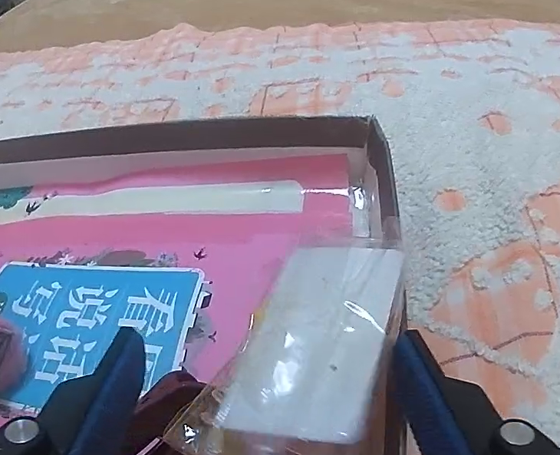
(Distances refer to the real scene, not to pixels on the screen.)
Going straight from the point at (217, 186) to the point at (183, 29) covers 29cm.
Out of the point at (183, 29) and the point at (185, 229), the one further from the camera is the point at (183, 29).
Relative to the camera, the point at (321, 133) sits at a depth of 24cm.
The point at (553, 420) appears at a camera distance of 14cm.
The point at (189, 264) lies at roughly 22cm from the camera.
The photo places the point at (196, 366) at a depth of 18cm.
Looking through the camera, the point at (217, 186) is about 26cm away.
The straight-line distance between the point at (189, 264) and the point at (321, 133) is 10cm.
